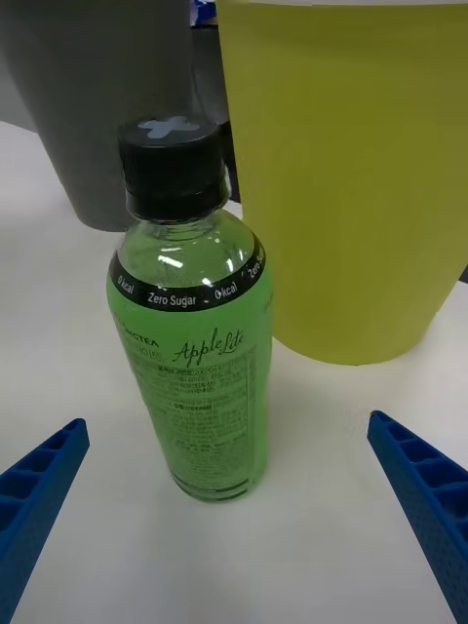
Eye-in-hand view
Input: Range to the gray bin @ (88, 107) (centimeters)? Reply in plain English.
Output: Seen from the camera, the gray bin @ (88, 107) lies at a depth of 35.2 centimeters.
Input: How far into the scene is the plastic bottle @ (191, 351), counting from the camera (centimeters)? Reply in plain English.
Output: The plastic bottle @ (191, 351) appears at a camera distance of 13.0 centimeters.
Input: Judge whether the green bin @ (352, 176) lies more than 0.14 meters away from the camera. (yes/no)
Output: yes
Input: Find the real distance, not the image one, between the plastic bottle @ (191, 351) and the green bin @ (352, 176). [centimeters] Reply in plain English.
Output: The actual distance between the plastic bottle @ (191, 351) and the green bin @ (352, 176) is close to 12.2 centimeters.
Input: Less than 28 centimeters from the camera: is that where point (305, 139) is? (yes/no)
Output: yes
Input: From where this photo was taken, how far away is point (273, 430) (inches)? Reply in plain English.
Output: Seen from the camera, point (273, 430) lies at a depth of 10.4 inches.
